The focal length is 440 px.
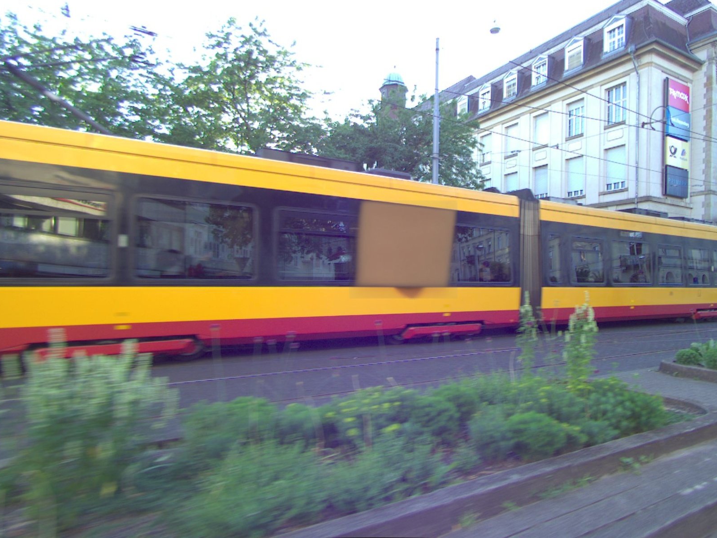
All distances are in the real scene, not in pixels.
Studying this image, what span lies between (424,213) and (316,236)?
2.69 metres

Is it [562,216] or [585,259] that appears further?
[585,259]

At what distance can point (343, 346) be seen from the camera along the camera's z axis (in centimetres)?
825

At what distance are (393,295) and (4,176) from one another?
242 inches

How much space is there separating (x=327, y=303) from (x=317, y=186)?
2021 mm

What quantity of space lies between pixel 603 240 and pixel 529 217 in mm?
3034

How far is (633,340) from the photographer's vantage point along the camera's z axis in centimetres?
920

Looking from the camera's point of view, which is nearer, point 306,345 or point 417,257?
point 306,345

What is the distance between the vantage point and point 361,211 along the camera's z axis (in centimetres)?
836

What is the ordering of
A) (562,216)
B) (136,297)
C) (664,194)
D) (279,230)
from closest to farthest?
(136,297)
(279,230)
(562,216)
(664,194)

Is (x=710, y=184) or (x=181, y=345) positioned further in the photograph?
(x=710, y=184)

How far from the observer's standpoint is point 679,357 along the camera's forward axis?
6.31 m

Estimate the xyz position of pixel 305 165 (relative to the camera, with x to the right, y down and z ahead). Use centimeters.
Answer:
(-93, -176, 786)

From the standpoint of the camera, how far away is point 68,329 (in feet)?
20.5

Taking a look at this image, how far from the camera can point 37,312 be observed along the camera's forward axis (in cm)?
607

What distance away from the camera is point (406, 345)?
850 centimetres

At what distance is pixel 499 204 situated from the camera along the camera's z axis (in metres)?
10.1

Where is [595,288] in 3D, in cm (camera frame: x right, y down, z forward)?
(644, 50, 1168)

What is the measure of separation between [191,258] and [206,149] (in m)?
1.69

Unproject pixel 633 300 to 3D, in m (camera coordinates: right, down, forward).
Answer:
(8.09, 0.90, 12.57)

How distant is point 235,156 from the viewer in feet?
23.9

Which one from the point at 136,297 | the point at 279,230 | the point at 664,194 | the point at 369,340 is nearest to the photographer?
the point at 136,297

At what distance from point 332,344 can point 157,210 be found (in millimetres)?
3638
